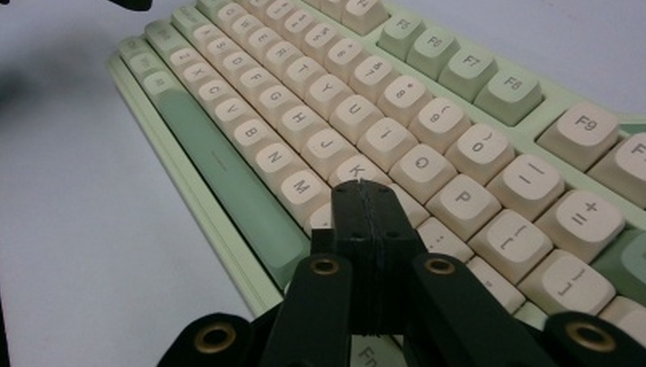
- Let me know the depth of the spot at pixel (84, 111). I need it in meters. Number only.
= 0.229
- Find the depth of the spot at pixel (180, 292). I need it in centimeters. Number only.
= 14.7
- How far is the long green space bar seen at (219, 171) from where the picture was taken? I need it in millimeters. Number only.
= 143
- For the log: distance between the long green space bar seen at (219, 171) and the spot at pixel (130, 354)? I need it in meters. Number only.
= 0.080
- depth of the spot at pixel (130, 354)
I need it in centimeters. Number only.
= 13.7
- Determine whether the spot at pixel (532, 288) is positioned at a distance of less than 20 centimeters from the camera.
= yes
